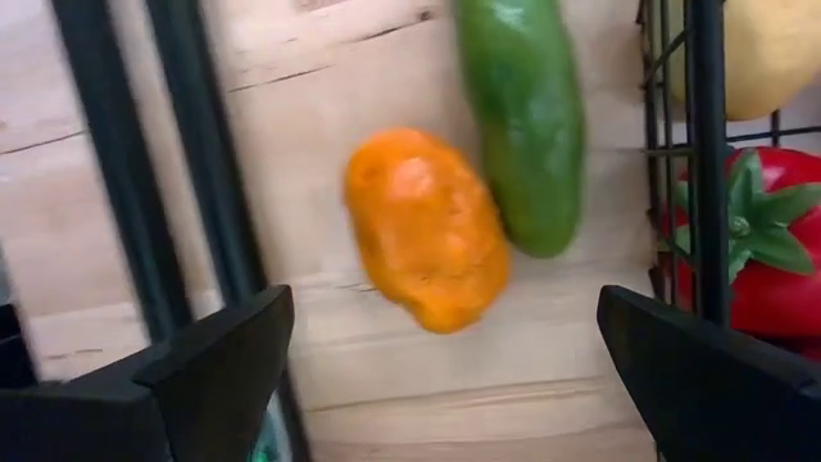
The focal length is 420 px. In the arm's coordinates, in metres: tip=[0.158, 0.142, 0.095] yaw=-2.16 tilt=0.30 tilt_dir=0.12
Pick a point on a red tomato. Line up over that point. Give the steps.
Red tomato: at (770, 257)
Where the gripper would land: (467, 267)
Gap right in the picture ≈ 0.105 m
Gap up in the picture ≈ 0.007 m
Picture right, in the arm's axes = (cos(yaw), sin(yaw)) = (cos(-2.16), sin(-2.16)) = (-0.556, -0.831)
Picture up, in the arm's axes = (-sin(yaw), cos(yaw)) = (0.831, -0.556)
Move = gap right × picture right + gap up × picture up = 0.105 × (-0.556, -0.831) + 0.007 × (0.831, -0.556) = (-0.053, -0.091) m
Goal = tip + move = (0.158, 0.142) + (-0.053, -0.091) = (0.105, 0.051) m
Length of the move = √((-0.053)² + (-0.091)²) = 0.105 m
Lined up before moving (within 0.02 m)? 0.105 ≥ 0.02, so no
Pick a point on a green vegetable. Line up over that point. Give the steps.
Green vegetable: at (522, 122)
Where the gripper would land: (467, 267)
Gap right in the picture ≈ 0.020 m
Gap up in the picture ≈ 0.055 m
Picture right, in the arm's axes = (cos(yaw), sin(yaw)) = (cos(-2.16), sin(-2.16)) = (-0.556, -0.831)
Picture up, in the arm's axes = (-sin(yaw), cos(yaw)) = (0.831, -0.556)
Move = gap right × picture right + gap up × picture up = 0.020 × (-0.556, -0.831) + 0.055 × (0.831, -0.556) = (0.035, -0.047) m
Goal = tip + move = (0.158, 0.142) + (0.035, -0.047) = (0.193, 0.095) m
Length of the move = √(0.035² + (-0.047)²) = 0.059 m
Lined up before moving (within 0.02 m)? 0.059 ≥ 0.02, so no
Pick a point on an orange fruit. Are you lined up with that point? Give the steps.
Orange fruit: at (427, 230)
Where the gripper would land: (467, 267)
Gap right in the picture ≈ -0.015 m
Gap up in the picture ≈ 0.014 m
Picture right, in the arm's axes = (cos(yaw), sin(yaw)) = (cos(-2.16), sin(-2.16)) = (-0.556, -0.831)
Picture up, in the arm's axes = (-sin(yaw), cos(yaw)) = (0.831, -0.556)
Move = gap right × picture right + gap up × picture up = -0.015 × (-0.556, -0.831) + 0.014 × (0.831, -0.556) = (0.020, 0.005) m
Goal = tip + move = (0.158, 0.142) + (0.020, 0.005) = (0.178, 0.147) m
Length of the move = √(0.020² + 0.005²) = 0.021 m
Lined up (within 0.02 m)? 0.021 ≥ 0.02, so no
